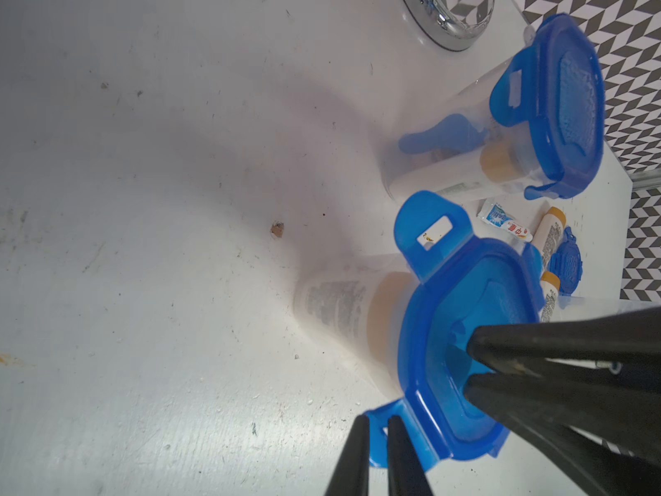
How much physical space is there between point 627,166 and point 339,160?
782 mm

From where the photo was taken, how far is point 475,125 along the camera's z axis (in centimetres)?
16.9

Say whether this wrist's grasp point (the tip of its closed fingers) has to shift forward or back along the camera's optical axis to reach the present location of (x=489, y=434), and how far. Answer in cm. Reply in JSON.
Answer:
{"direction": "forward", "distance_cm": 1.8}

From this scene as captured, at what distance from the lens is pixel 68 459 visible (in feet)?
0.544

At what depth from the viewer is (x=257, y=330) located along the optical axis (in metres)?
0.211

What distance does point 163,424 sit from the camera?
0.603 feet

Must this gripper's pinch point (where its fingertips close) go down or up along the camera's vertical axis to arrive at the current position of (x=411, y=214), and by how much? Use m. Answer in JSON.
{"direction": "up", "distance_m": 0.069}

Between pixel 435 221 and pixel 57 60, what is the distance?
21.2cm

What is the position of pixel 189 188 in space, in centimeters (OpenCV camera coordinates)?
(-8.9, -3.5, 19.7)

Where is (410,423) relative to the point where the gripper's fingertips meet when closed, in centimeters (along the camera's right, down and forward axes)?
(1.7, 0.5, 0.6)

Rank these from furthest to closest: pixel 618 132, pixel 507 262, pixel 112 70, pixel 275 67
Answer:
1. pixel 618 132
2. pixel 275 67
3. pixel 112 70
4. pixel 507 262

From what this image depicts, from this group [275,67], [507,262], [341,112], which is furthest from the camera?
[341,112]

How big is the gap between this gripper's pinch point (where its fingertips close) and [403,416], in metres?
0.016

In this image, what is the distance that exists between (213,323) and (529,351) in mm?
186

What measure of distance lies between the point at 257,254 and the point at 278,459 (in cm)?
14.9

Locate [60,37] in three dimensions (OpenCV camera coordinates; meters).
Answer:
(-0.140, -0.103, 0.175)

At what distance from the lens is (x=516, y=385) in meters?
0.082

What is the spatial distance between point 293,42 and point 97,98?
0.442 ft

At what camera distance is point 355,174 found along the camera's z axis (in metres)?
0.253

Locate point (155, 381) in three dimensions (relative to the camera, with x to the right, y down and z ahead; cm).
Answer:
(-10.7, 7.9, 18.4)

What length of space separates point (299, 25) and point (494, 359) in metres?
0.259

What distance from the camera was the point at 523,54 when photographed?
0.143 metres

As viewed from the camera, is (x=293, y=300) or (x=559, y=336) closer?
(x=559, y=336)

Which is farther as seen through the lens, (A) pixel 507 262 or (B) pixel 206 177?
(B) pixel 206 177

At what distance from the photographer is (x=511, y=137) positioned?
0.147 m

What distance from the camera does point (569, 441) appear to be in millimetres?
80

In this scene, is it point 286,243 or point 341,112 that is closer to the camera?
point 286,243
